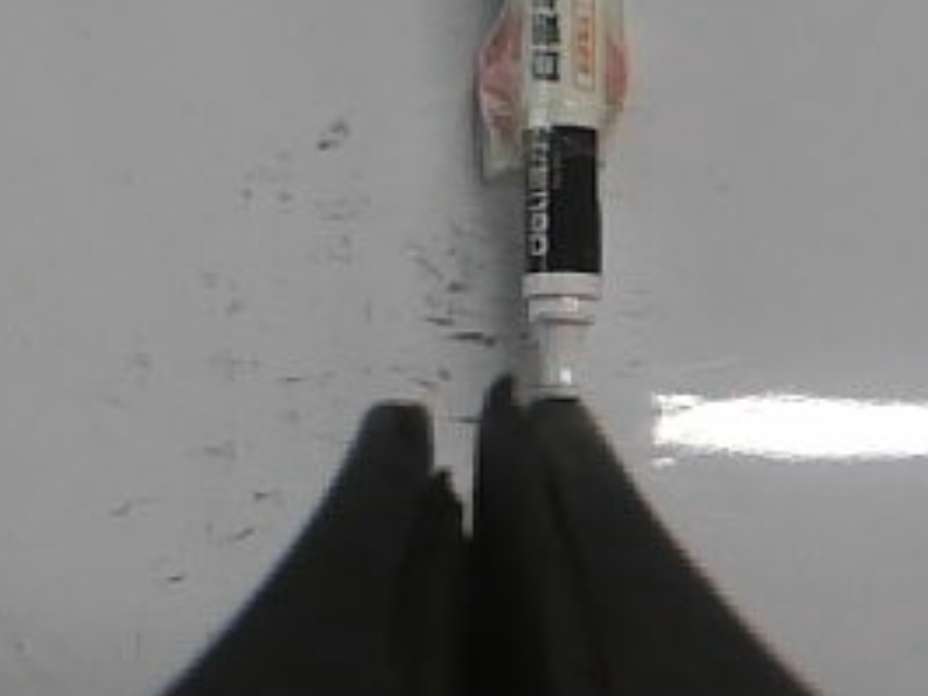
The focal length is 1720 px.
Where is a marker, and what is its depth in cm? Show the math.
Pixel: (558, 40)
Endpoints: (485, 64), (625, 64)
Apparent span = 625 - 485 = 140 px
True span ≈ 2.8 cm
Distance from the camera = focal length × true span / apparent span = 1720 × 2.8 / 140 = 34.4 cm
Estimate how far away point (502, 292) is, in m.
0.343
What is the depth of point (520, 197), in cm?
34.7
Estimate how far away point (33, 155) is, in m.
0.351
